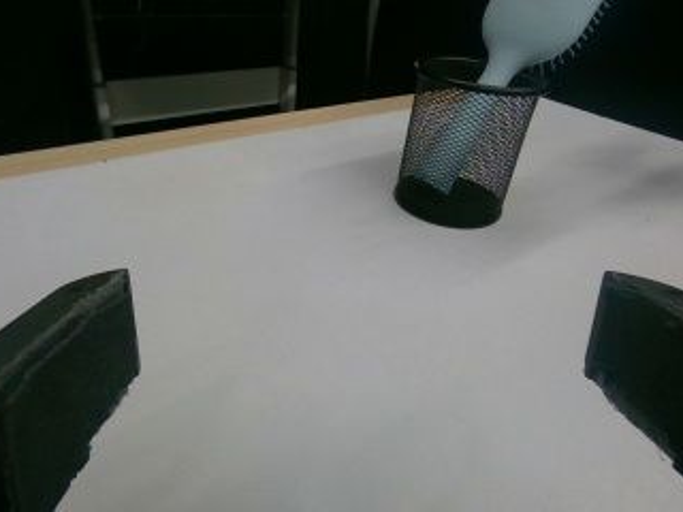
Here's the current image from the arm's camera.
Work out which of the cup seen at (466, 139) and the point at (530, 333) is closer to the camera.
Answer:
the point at (530, 333)
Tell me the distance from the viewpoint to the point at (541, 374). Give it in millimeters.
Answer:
approximately 232 mm
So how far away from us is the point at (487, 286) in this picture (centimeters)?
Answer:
approximately 28.5 cm
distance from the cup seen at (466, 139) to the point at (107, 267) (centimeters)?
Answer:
approximately 23.2 cm
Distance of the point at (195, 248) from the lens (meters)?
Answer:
approximately 0.281 m
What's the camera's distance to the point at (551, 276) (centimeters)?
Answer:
approximately 30.4 cm
